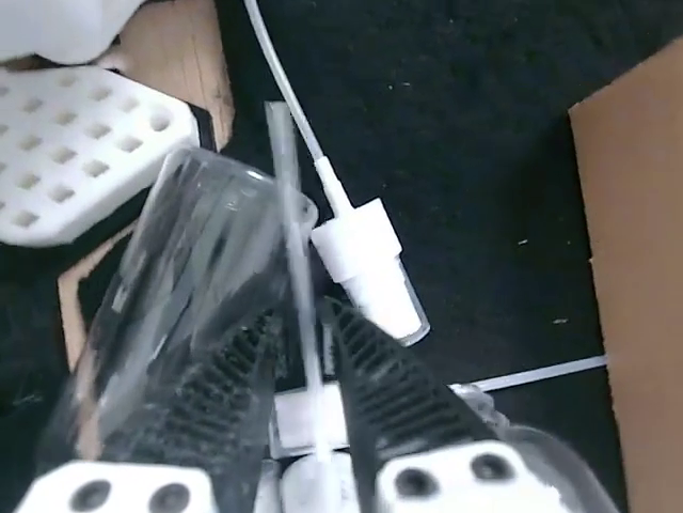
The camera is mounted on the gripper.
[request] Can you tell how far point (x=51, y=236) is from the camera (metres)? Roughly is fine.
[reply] 0.13 metres
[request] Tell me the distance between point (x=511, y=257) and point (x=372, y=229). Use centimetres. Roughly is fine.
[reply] 5 centimetres
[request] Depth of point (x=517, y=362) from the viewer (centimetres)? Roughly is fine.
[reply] 16 centimetres
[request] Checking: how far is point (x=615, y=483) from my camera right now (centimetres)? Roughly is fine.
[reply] 16 centimetres
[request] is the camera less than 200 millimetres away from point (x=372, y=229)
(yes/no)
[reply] yes
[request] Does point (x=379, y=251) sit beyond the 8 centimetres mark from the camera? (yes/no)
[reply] yes
